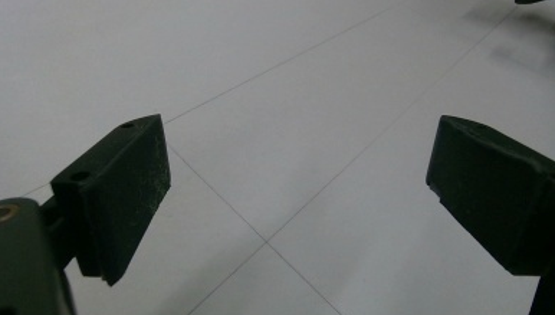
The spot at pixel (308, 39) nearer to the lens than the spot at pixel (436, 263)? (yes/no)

No

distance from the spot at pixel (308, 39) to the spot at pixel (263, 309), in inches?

~8 inches

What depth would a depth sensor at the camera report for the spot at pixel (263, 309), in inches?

That's 5 inches.

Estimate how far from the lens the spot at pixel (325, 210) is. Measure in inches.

Roughly 6 inches.

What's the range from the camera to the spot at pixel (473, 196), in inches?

3 inches, roughly.

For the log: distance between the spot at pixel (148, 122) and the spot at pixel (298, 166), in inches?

Straight line: 4 inches.

